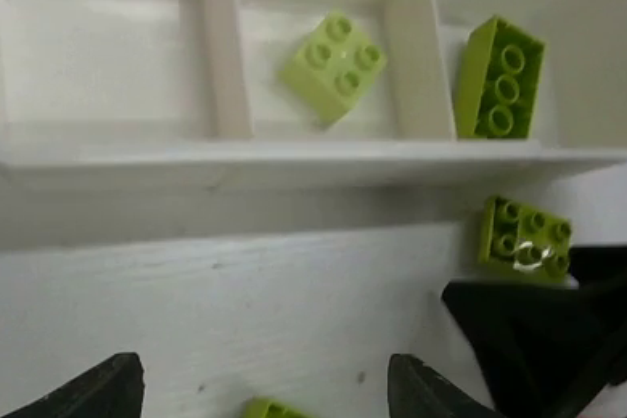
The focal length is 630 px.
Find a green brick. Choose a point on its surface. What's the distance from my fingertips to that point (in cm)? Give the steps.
Where the fingertips would meet: pixel (273, 367), depth: about 14.9 cm
Green brick: pixel (524, 240), depth: about 29.1 cm
Ahead = object depth - fingertip depth = 29.1 - 14.9 = 14.2 cm
Right of the fingertips: about 11.1 cm
Down from the fingertips: about -4.3 cm
Straight-line distance = sqrt(ahead^2 + right^2 + down^2) = sqrt(14.2^2 + 11.1^2 + (-4.3)^2) = 18.5 cm
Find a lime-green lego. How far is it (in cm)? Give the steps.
Location: (499, 68)
Opposite edges: (459, 74), (537, 86)
Span in pixels = sqrt((537 - 459)^2 + (86 - 74)^2) = 79 px
Physical span: about 3.8 cm
Depth = focal length * physical span / span in pixels = 630 * 3.8 / 79 = 30.3 cm
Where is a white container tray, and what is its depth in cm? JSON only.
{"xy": [124, 32], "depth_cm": 24.4}
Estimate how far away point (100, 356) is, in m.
0.233
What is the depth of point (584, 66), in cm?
31.3
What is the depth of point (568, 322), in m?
0.222
